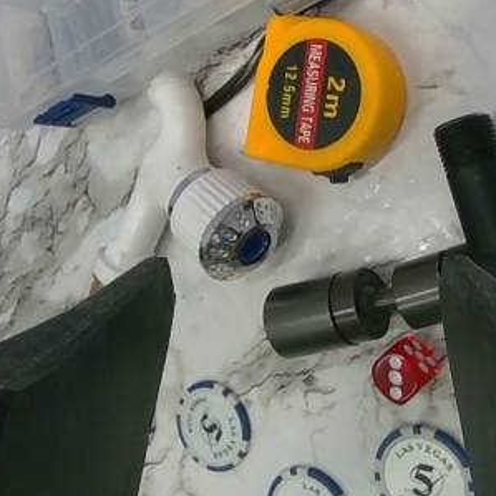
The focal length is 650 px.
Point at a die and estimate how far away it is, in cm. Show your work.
Pixel: (412, 364)
Edges: (381, 393), (430, 343)
Apparent size = √((430 − 381)² + (393 − 343)²) = 70 px
True size ≈ 2.5 cm
Distance = focal length × true size ÷ apparent size = 650 × 2.5 ÷ 70 = 23.2 cm
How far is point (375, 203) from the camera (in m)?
0.247
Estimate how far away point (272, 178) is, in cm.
27.0
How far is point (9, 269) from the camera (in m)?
0.359
